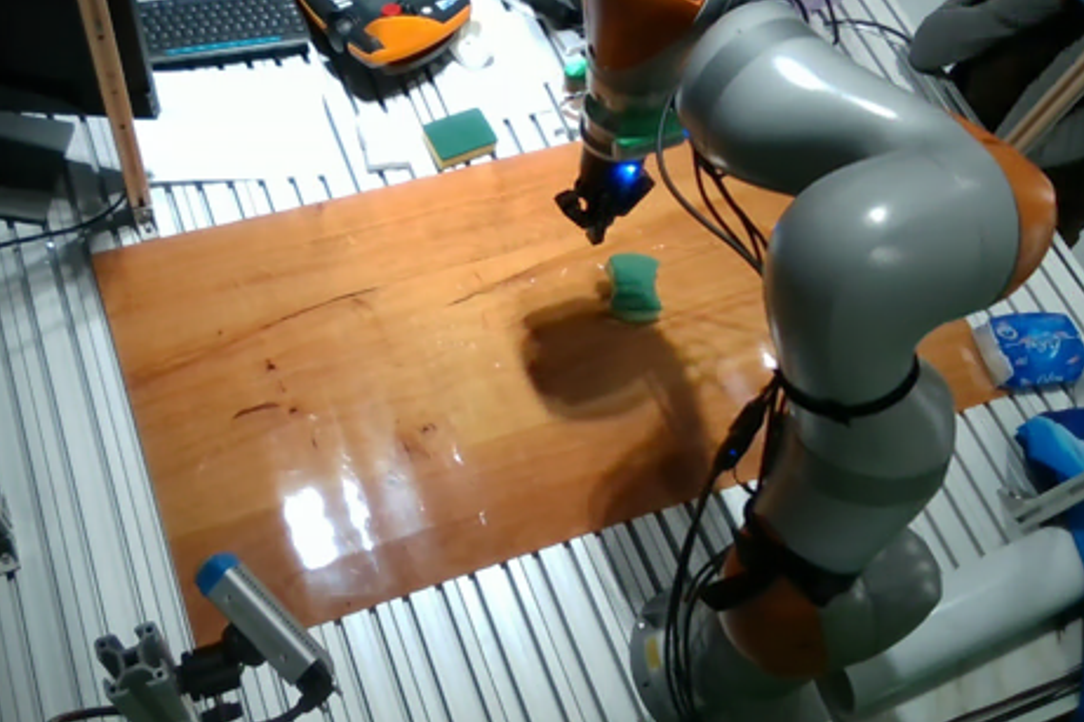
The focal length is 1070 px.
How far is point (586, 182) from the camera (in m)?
1.236
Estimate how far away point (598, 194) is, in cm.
125.5
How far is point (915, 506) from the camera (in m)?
0.873
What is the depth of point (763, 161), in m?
0.874
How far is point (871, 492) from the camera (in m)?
0.861
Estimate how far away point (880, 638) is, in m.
0.950
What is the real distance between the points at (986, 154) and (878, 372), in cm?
17.4
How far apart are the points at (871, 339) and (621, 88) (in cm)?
43.9
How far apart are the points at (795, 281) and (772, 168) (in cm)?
15.5
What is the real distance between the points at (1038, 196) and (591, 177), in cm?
53.6
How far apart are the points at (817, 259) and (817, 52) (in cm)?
21.1
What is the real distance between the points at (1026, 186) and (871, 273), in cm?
13.8
